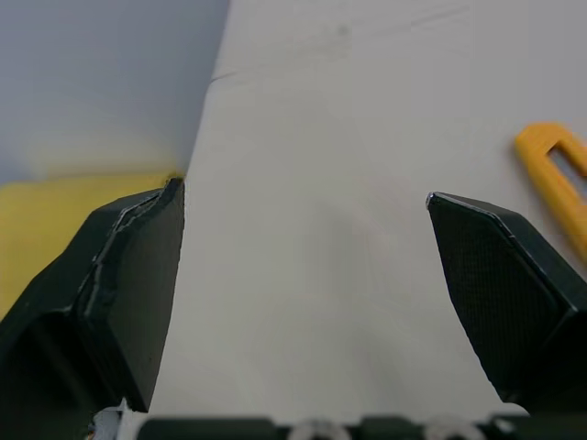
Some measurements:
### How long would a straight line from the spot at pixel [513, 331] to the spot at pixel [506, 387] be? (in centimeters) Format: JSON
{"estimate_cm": 1.2}

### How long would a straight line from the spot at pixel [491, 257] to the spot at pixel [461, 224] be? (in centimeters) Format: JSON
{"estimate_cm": 1.3}

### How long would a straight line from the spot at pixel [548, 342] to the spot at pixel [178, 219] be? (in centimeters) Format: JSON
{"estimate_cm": 8.0}

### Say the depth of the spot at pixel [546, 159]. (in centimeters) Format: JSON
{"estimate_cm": 19.2}

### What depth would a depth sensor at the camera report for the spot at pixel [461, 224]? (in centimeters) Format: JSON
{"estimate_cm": 8.2}

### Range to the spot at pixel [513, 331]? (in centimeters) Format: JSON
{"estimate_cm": 6.6}

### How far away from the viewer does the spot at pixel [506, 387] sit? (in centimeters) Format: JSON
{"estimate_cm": 6.9}

